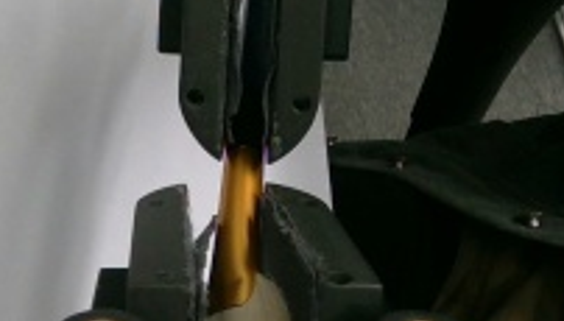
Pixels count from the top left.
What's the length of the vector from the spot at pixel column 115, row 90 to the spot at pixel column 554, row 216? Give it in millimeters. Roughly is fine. I get 246 mm.
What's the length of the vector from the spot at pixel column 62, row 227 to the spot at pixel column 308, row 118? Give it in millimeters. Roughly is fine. I get 143 mm.
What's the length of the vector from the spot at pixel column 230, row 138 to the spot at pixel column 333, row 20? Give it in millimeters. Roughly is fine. I get 31 mm.
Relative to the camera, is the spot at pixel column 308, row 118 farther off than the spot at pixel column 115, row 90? No.
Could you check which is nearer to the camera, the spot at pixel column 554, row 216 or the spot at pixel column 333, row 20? The nearer one is the spot at pixel column 333, row 20.
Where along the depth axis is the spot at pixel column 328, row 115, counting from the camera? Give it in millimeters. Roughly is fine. Its depth is about 1122 mm.
